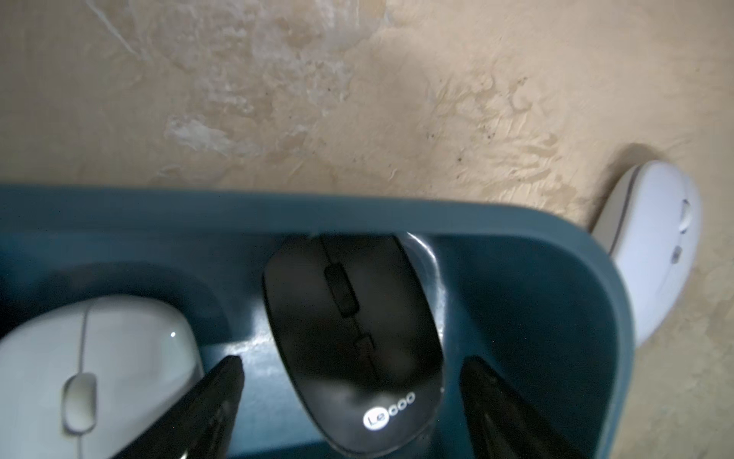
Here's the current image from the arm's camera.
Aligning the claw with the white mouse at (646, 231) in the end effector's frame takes 14.7 centimeters to the right and 2.5 centimeters up.
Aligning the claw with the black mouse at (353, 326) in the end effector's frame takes 0.1 centimeters to the left and 1.9 centimeters up.
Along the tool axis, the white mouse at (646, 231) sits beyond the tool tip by 5.2 centimeters.
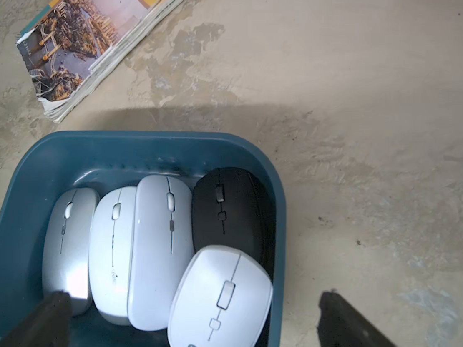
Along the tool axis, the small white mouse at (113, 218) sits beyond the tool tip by 14.1 centimeters.
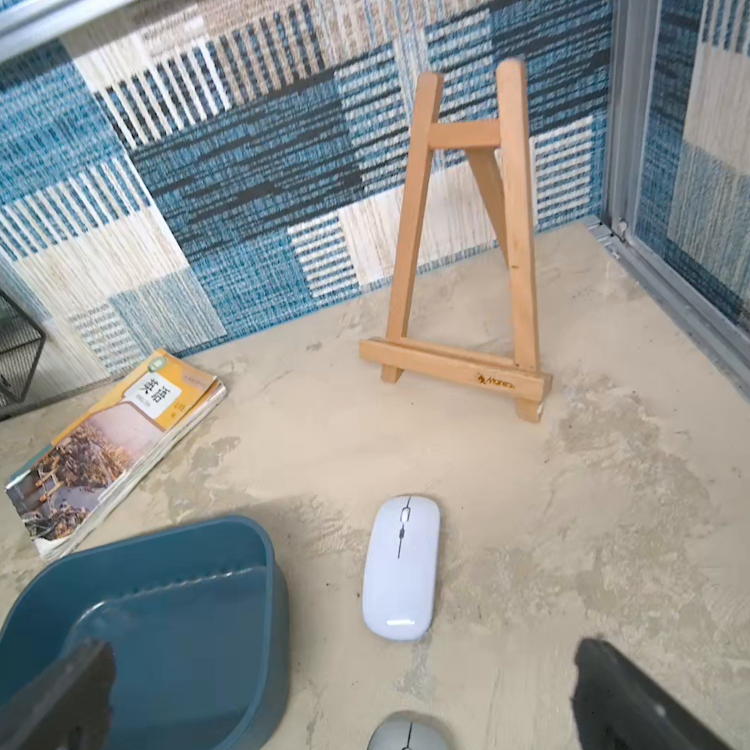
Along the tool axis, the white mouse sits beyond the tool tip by 20.6 centimeters.
